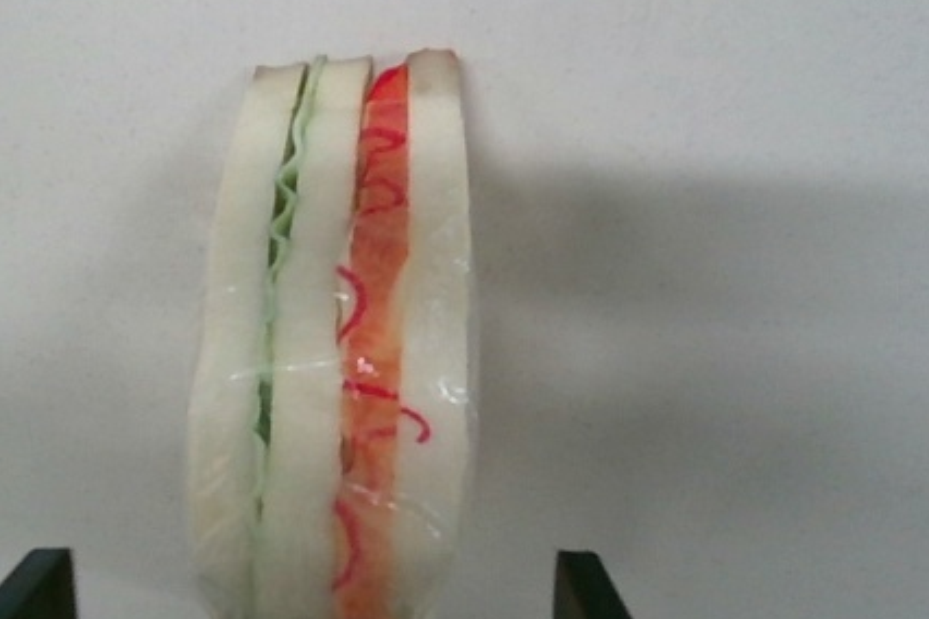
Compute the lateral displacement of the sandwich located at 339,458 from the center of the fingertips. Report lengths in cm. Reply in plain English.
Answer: Just about 0.5 centimeters right.
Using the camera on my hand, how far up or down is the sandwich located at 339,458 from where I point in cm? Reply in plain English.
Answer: You need 3.2 centimeters up.
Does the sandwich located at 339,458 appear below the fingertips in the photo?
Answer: No.
